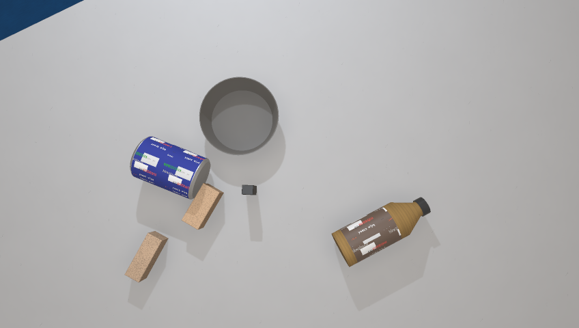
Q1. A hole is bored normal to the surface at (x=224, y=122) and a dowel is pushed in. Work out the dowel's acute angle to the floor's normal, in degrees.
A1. 0

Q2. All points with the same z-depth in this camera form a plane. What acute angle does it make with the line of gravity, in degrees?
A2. 85

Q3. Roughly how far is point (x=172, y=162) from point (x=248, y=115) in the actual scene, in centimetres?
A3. 15.9

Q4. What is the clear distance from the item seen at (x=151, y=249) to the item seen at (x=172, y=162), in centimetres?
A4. 7.8

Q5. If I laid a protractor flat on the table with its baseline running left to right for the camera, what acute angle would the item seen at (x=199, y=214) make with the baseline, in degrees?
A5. 60

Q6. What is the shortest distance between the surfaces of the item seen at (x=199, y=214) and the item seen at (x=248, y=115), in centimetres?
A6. 6.1

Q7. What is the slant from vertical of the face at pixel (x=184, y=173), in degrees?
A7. 87

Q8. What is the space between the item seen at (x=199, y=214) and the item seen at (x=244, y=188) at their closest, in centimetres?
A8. 3.9

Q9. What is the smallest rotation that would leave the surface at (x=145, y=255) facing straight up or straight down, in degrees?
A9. 0

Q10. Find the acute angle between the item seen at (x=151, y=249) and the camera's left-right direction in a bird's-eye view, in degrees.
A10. 62

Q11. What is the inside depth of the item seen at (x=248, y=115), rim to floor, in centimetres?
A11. 3.7

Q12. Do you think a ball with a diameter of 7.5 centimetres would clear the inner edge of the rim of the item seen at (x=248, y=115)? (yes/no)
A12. Yes.

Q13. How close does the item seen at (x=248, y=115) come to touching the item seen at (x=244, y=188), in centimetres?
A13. 5.0

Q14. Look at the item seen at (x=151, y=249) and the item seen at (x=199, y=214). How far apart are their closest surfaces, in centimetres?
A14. 4.8

